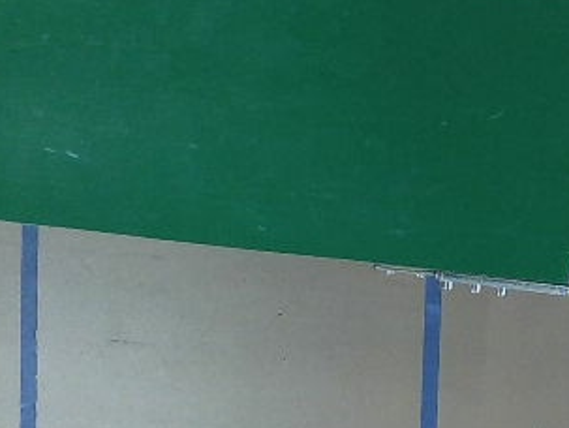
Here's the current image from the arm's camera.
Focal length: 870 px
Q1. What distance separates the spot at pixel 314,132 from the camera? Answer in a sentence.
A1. The depth of the spot at pixel 314,132 is 18.0 inches.

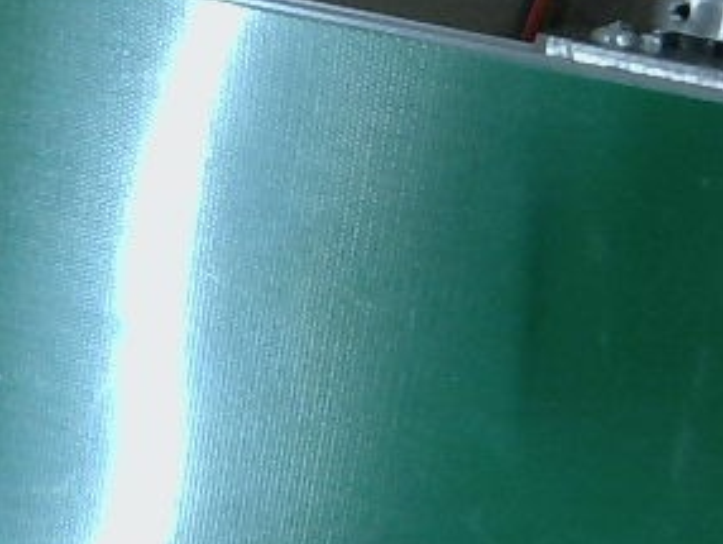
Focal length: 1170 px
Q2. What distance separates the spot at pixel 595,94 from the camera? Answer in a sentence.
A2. The depth of the spot at pixel 595,94 is 7.3 inches.

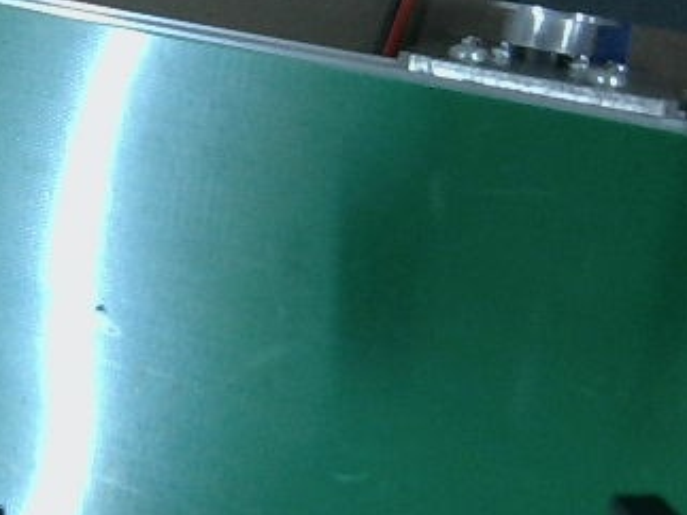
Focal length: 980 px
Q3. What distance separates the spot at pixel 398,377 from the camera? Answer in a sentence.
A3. The depth of the spot at pixel 398,377 is 7.7 inches.

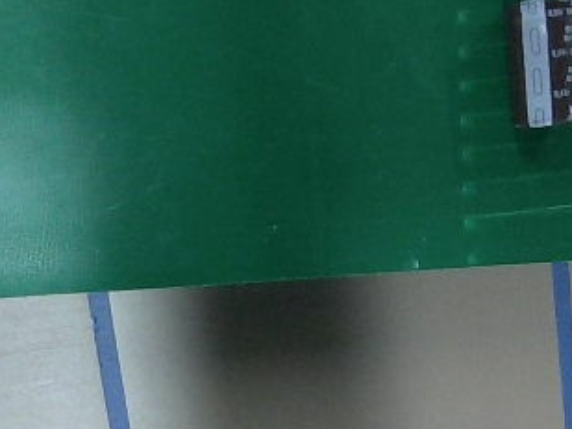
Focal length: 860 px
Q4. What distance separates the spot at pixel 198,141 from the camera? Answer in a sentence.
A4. The depth of the spot at pixel 198,141 is 14.1 inches.

